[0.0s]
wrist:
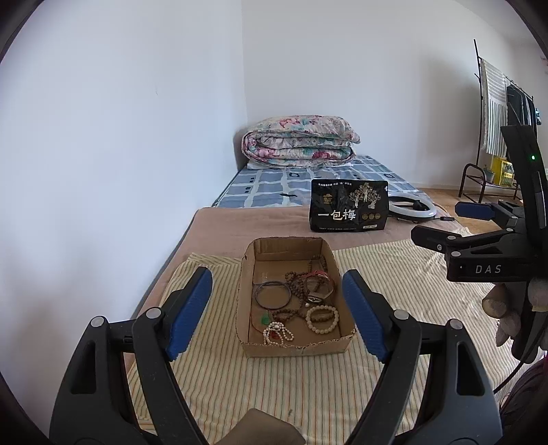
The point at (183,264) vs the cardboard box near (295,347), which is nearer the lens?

cardboard box near (295,347)

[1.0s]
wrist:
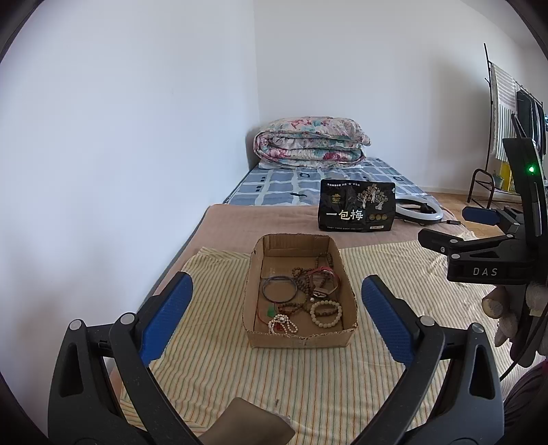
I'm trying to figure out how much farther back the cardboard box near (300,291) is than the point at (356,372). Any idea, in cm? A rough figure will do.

17

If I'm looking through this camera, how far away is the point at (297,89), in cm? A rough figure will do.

151

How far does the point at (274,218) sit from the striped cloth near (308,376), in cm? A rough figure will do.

51

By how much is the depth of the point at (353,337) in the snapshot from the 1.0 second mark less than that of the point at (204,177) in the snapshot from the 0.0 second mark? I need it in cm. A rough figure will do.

50

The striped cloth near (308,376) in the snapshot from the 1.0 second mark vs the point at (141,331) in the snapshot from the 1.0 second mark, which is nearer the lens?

point at (141,331) in the snapshot from the 1.0 second mark

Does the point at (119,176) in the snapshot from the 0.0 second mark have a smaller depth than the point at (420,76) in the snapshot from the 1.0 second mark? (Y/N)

Y

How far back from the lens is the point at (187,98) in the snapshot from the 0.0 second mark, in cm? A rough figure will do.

60

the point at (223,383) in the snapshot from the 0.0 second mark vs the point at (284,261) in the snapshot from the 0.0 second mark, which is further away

point at (284,261) in the snapshot from the 0.0 second mark

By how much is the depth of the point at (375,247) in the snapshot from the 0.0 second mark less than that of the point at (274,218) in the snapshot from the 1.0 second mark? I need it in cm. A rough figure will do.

18

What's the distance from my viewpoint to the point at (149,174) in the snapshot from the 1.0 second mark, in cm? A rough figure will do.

42

